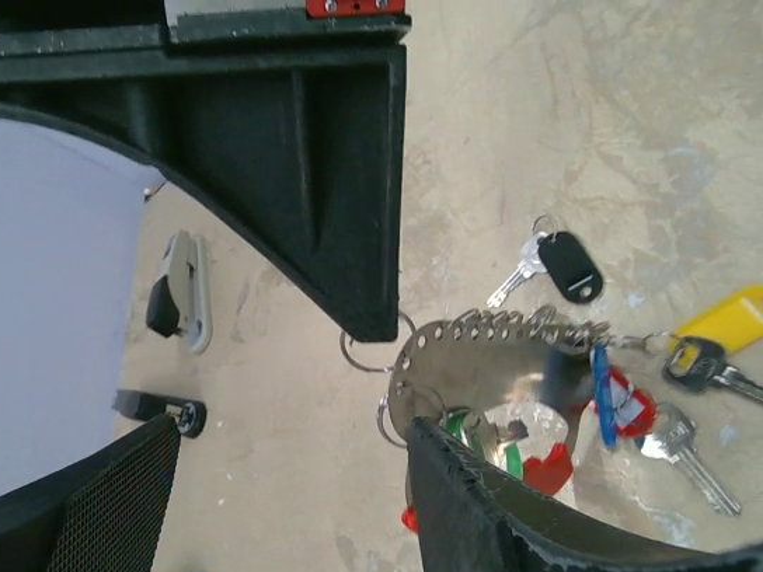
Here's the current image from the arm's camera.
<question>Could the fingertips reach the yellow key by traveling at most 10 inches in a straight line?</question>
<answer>yes</answer>
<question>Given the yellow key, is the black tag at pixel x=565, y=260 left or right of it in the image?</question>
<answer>left</answer>
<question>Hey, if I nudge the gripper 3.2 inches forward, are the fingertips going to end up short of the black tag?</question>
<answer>yes</answer>
